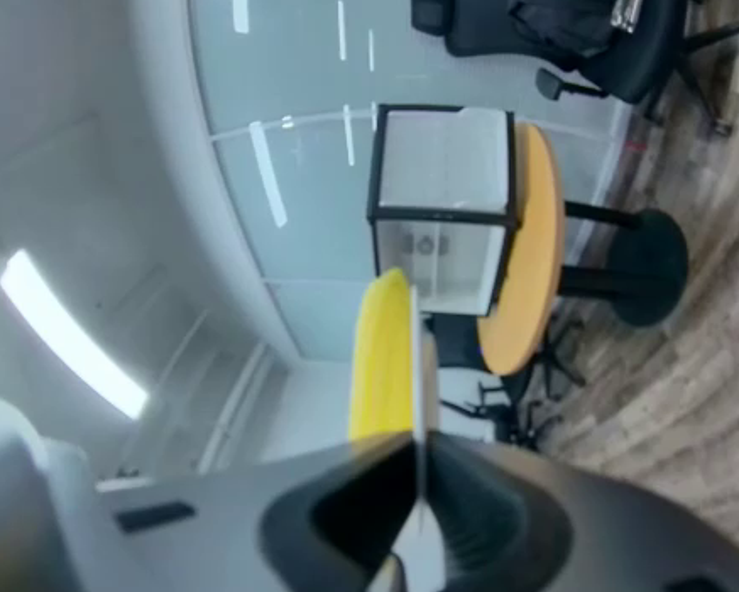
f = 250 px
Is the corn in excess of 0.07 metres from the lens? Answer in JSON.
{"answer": true}

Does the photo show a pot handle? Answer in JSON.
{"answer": false}

